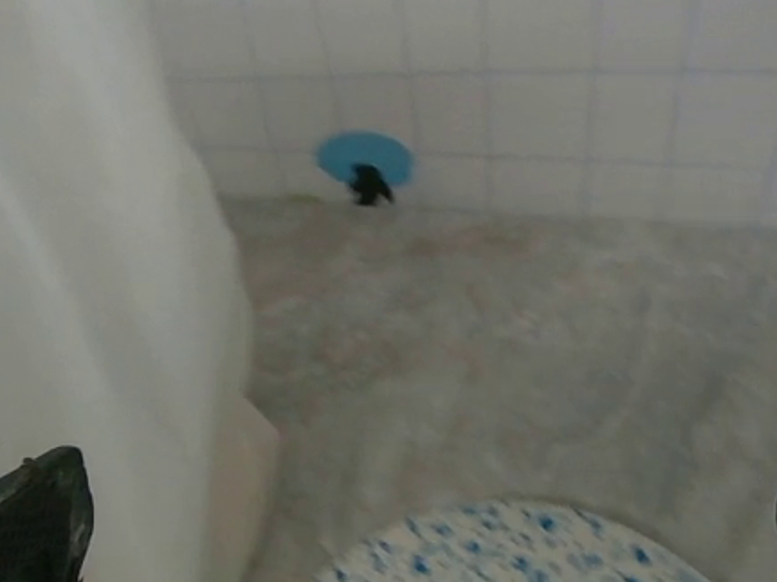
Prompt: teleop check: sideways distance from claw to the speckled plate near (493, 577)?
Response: 3 cm right or so.

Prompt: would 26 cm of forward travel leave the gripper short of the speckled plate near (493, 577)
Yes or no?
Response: no

